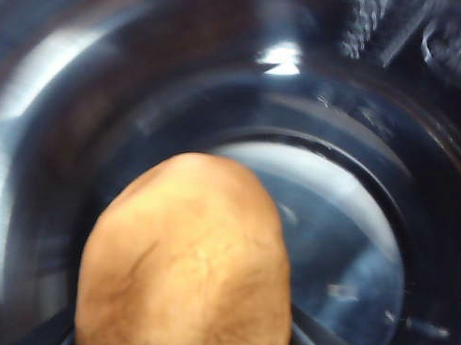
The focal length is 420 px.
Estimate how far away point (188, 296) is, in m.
0.084
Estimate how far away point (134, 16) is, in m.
0.141
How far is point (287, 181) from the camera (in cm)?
21.2
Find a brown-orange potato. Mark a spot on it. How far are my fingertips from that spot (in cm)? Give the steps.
Where the fingertips would meet: pixel (189, 301), depth ≈ 13.4 cm
Brown-orange potato: pixel (182, 307), depth ≈ 8.4 cm
Forward = object depth − fingertip depth = 8.4 − 13.4 = -5.0 cm
Right of the fingertips ≈ -0.1 cm
Down from the fingertips ≈ -0.9 cm
Straight-line distance = √(forward² + right² + down²) = √((-5.0)² + (-0.1)² + (-0.9)²) = 5.1 cm
